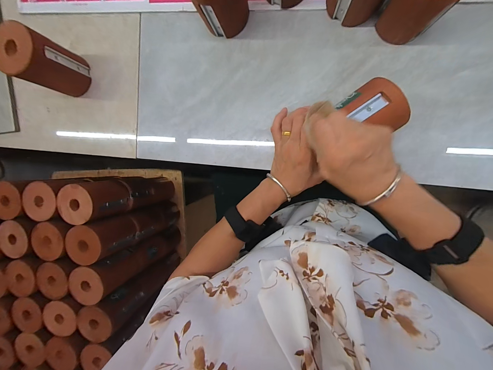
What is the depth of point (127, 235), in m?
0.494
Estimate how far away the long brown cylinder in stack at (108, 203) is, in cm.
53.5
